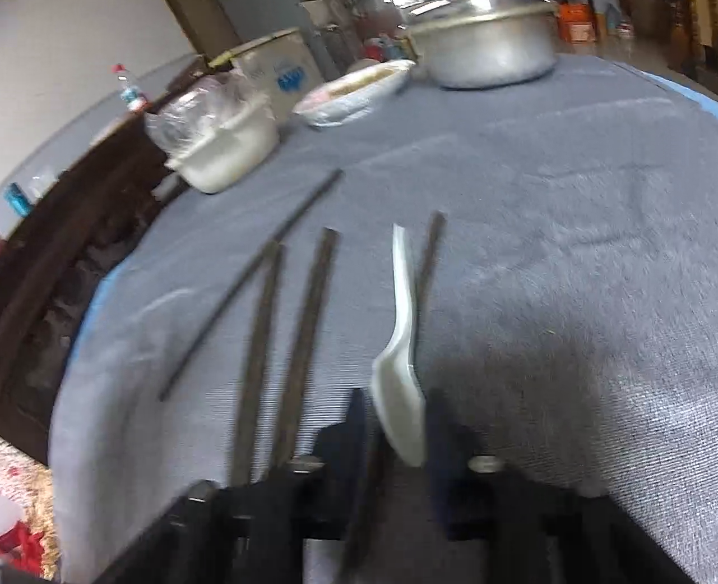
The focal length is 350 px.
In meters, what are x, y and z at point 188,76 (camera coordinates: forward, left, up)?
(1.104, 0.732, 0.901)

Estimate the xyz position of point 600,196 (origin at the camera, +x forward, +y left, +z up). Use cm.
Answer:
(15.0, -13.1, 5.5)

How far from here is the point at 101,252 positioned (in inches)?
17.96

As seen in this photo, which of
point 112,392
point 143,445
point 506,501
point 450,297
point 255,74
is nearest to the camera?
point 506,501

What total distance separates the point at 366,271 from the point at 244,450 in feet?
0.366

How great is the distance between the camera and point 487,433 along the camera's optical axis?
4.14 inches

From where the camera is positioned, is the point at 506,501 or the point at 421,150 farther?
the point at 421,150

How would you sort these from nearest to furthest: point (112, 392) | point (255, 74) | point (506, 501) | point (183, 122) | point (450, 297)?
point (506, 501)
point (450, 297)
point (112, 392)
point (183, 122)
point (255, 74)

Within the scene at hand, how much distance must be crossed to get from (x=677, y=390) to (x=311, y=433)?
145 mm

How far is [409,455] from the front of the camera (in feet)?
0.365

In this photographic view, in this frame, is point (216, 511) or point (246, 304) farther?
point (246, 304)

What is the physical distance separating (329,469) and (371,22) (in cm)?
457.7

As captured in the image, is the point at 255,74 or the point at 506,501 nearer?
the point at 506,501

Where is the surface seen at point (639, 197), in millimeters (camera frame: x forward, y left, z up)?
(137, -152, 55)

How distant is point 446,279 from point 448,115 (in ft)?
0.715

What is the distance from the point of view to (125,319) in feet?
1.026

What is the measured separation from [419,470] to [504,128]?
254 millimetres

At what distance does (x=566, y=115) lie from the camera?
0.221m

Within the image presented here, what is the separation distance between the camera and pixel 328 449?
0.293 ft

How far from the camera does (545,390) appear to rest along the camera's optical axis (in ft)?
0.344

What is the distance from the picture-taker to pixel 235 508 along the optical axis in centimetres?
6.7

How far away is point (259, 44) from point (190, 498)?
2100mm

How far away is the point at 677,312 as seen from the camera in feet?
0.306
